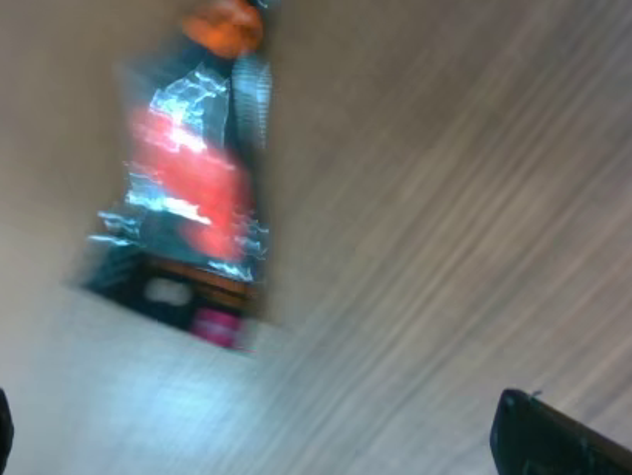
Kindly provide the distance between the surface at [489, 25] and the surface at [373, 296].
[A] 3.9 in [B] 2.7 in
[A]
Can you see whether the surface at [589, 183] or the surface at [346, 415] is farther from the camera?
[A] the surface at [346, 415] [B] the surface at [589, 183]
[A]
What is the distance between the camera and the surface at [512, 317]?
[A] 1.2 in [B] 2.1 in [C] 3.8 in [D] 6.8 in
[D]
Is the distance from the camera to the surface at [220, 347] greater than the distance to the surface at [61, 271]?
[A] No [B] Yes
[A]
Give me the range from the camera to the surface at [489, 25].
[A] 6.6 in [B] 4.1 in [C] 2.6 in [D] 1.6 in
[A]
depth from camera for the surface at [373, 296]
[A] 4.6 in [B] 7.4 in
[B]
how far is the surface at [346, 415] from the surface at [512, 317] in real life
[A] 2.8 in [B] 9.3 in [C] 5.1 in
[A]
